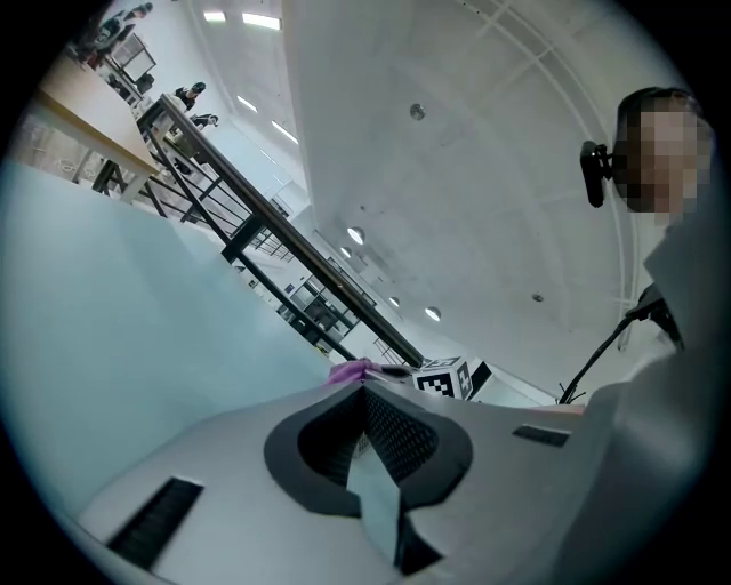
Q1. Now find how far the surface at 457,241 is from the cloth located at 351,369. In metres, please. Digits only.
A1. 3.672

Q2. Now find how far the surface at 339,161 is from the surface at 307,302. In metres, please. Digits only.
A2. 5.707

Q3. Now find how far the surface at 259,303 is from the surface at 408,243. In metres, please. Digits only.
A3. 4.347

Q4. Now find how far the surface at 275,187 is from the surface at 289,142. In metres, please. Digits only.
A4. 1.551

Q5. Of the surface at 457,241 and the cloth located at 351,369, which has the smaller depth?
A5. cloth located at 351,369

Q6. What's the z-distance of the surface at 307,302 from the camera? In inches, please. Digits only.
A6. 288.4

